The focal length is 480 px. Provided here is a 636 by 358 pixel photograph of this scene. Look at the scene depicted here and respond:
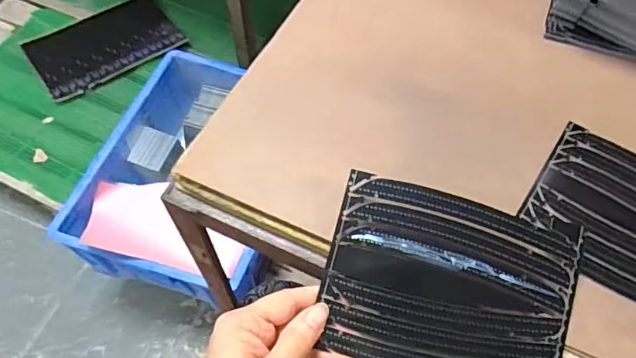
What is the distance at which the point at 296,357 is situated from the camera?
278mm

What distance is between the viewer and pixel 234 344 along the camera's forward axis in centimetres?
27.3

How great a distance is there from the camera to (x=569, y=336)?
0.952 feet

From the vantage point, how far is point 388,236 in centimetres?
31.2

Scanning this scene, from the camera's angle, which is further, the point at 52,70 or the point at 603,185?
the point at 52,70

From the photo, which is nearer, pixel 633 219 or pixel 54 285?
pixel 633 219

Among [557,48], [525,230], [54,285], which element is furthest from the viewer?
[54,285]

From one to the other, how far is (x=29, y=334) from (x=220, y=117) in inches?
38.15

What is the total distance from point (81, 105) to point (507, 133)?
1.105m

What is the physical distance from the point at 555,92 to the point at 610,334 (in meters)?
0.197

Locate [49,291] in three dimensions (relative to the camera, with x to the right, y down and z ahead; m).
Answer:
(-0.604, 0.259, 1.099)

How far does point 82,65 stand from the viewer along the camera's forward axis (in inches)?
50.50

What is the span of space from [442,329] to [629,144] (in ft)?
0.718

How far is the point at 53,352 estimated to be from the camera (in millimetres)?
1038

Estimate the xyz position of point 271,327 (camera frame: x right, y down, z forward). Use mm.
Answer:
(-28, 92, 291)

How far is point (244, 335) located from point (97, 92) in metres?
1.098

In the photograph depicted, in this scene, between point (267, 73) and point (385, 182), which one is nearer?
point (385, 182)

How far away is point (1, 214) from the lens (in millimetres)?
1225

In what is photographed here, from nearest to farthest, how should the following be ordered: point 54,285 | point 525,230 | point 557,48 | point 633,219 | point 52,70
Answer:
point 525,230 → point 633,219 → point 557,48 → point 54,285 → point 52,70

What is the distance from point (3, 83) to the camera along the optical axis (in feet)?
4.054

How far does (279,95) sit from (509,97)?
182 mm

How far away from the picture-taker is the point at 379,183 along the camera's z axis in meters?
0.320

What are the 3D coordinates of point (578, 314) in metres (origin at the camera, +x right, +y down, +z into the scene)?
(0.169, 0.088, 0.296)
